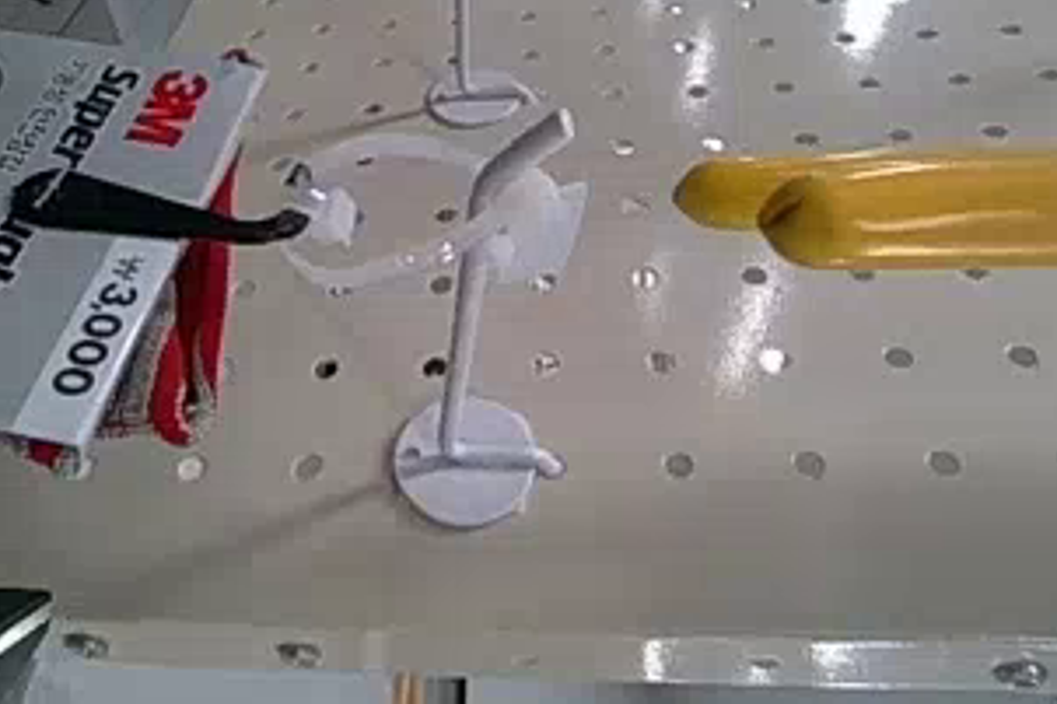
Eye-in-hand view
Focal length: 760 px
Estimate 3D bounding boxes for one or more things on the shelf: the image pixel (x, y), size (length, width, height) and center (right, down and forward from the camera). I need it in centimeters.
1. white plastic hook: [467, 460], [3.6, 3.2, 9.6], [-1.5, -0.2, 14.4] cm

